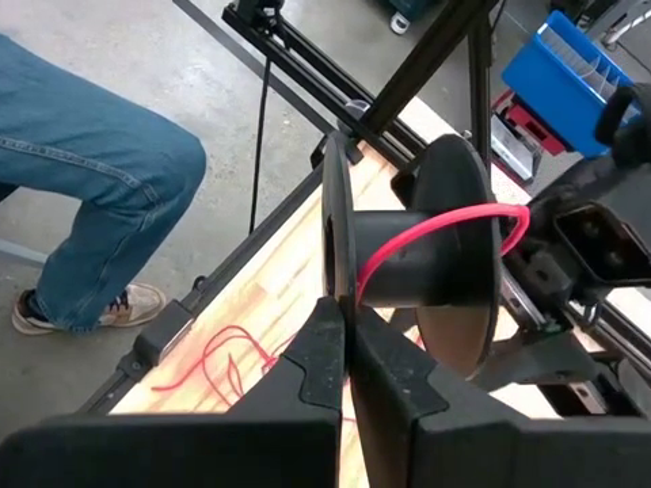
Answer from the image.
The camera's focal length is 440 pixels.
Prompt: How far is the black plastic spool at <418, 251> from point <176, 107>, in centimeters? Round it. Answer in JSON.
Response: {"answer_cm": 152}

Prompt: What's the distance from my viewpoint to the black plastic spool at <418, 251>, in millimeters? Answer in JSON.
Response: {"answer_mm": 133}

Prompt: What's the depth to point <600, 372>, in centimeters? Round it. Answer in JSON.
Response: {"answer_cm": 24}

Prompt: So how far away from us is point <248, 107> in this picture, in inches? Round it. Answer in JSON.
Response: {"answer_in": 64}

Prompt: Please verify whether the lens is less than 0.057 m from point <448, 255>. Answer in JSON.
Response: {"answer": false}

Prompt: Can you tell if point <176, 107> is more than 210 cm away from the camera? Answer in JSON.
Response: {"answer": false}

